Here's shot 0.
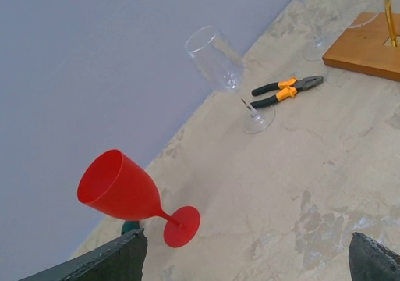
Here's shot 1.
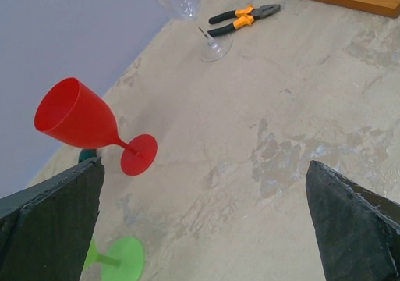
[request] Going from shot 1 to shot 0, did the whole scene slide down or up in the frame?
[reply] down
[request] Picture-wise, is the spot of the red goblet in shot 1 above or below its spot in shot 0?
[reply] above
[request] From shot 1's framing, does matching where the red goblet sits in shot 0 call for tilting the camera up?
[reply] yes
